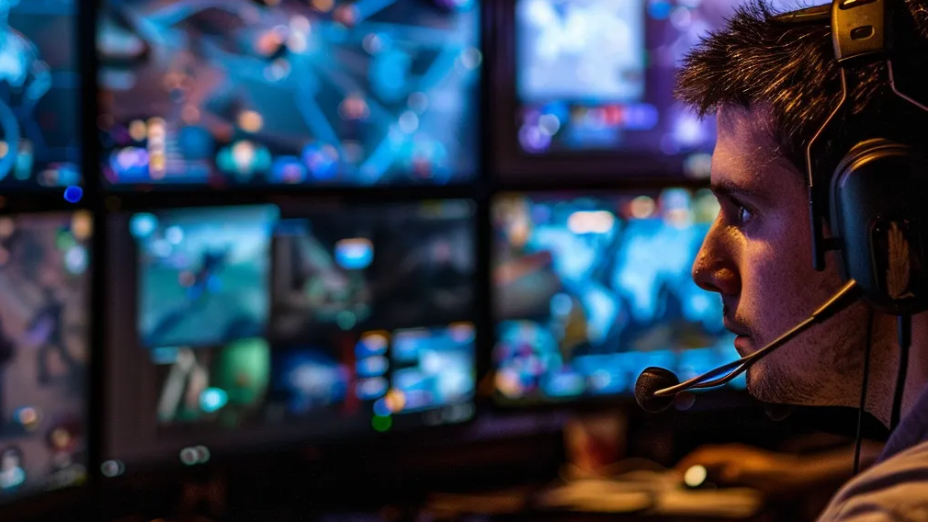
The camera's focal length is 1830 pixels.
Operator: How far is the black ear cup seen at x=898, y=224 from the gaming headset seen at x=867, y=198 (cm)? A rough figure will do. Write numbers in words.
Robot: two centimetres
Operator: Which sits in front relative to the camera, the boom microphone or the gaming headset?
Robot: the gaming headset
Operator: From where this photo was taken, how far away is the computer monitor seen at x=287, y=324 (cm)? A rough figure will do. Write numbers in words.
Robot: one hundred ninety-one centimetres
Operator: The cable seen at x=865, y=394 vs the spot at x=292, y=295, which is nearer the lens?
Robot: the cable seen at x=865, y=394
Operator: How much distance separates the camera from the black ear cup (cm)? A rough figure will do. Write numbers in words.
Robot: one hundred one centimetres
Operator: Give me the direct distance from the computer monitor seen at x=287, y=324 to the boom microphone seen at x=670, y=384. Use cm. A rough figure will do. Write numbers in words.
Robot: seventy-eight centimetres
Operator: Tell me the distance from the camera to the spot at x=532, y=368. Use cm. A rough figure will do. Write numbers in words.
Robot: two hundred eleven centimetres
Operator: Say the depth of the spot at x=619, y=341. Use cm. A rough figure will do. Write numbers in words.
Robot: two hundred sixteen centimetres
